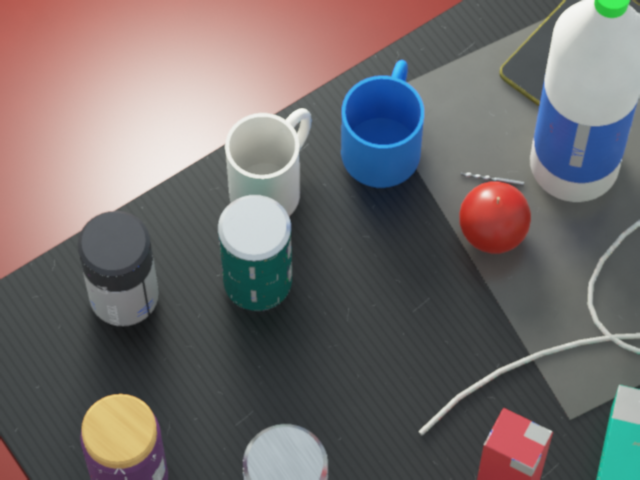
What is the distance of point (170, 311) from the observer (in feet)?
6.855

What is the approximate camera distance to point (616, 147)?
6.747 feet

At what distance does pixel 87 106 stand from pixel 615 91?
4.227 feet

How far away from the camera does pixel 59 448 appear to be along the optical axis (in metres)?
2.030

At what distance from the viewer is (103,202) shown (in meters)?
3.022

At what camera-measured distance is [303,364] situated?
206.6cm

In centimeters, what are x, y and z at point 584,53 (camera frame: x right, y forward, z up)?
(23.2, 191.7, 16.3)

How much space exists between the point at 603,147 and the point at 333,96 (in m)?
0.298

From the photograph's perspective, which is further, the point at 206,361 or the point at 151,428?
the point at 206,361

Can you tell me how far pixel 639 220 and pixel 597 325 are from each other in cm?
12.0

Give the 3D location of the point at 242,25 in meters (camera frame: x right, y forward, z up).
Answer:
(-0.111, 3.145, 0.308)

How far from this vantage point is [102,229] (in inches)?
78.40

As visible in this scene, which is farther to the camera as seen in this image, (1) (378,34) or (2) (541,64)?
(1) (378,34)

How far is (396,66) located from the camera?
2123 millimetres

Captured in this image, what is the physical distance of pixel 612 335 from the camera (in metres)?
2.073

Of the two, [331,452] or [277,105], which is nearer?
[331,452]

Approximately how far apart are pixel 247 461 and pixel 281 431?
0.040 metres
